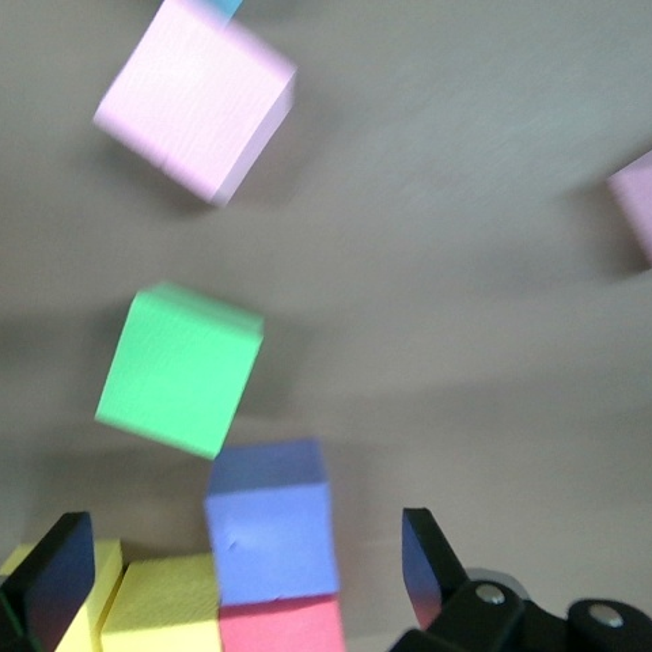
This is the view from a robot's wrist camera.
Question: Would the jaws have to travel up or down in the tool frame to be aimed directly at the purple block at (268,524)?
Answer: down

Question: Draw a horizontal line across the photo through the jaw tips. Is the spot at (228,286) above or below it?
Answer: above

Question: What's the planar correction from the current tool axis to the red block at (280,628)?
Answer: 1.0 cm to the right / 10.2 cm down

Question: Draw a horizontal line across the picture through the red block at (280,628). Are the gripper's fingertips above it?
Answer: yes

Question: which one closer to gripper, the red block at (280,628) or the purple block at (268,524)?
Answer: the purple block

